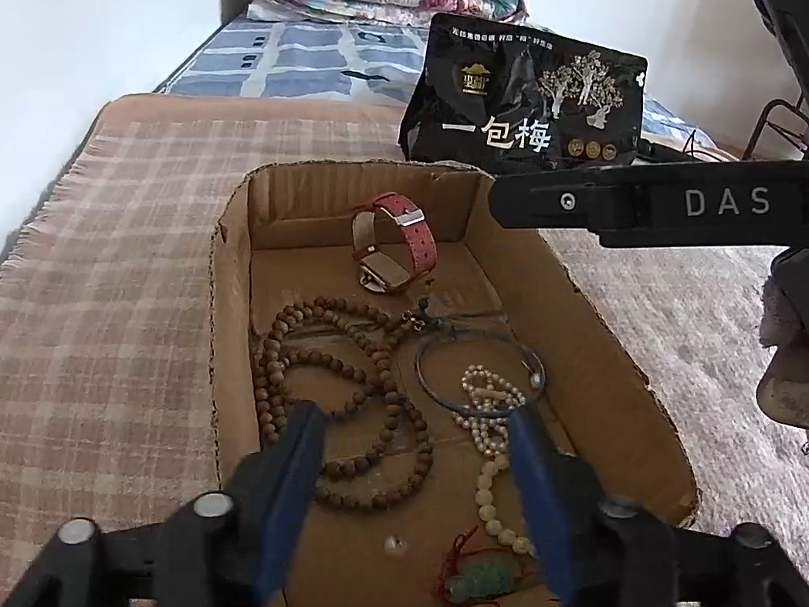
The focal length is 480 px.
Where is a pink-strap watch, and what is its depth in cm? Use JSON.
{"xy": [381, 275], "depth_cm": 28.9}
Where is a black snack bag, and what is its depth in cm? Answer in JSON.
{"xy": [502, 96], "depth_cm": 39.2}
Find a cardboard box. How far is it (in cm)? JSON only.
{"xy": [283, 229], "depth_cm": 30.7}
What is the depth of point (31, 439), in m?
0.178
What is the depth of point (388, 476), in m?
0.205
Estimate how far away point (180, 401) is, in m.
0.218
